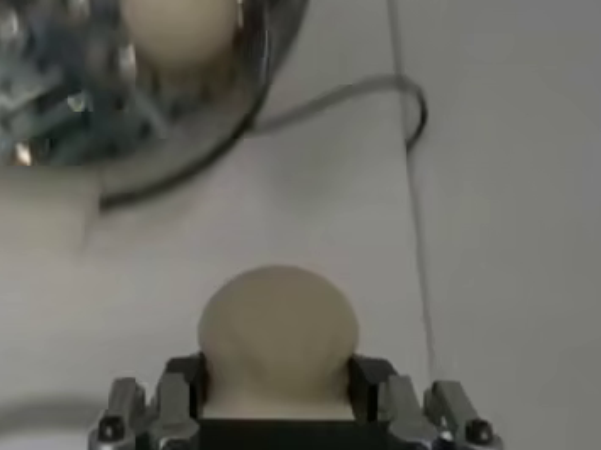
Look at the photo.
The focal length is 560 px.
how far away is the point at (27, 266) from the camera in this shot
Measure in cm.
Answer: about 43.0 cm
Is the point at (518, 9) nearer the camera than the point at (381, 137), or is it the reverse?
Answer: the point at (518, 9)
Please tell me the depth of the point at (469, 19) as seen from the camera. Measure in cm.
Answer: about 51.9 cm
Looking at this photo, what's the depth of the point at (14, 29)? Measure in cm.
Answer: about 33.9 cm
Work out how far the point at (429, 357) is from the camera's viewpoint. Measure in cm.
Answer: about 52.9 cm
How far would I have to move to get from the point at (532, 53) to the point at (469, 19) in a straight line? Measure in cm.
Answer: about 9.2 cm
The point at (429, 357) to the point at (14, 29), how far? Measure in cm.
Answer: about 43.5 cm
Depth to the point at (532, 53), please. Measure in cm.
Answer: about 44.8 cm
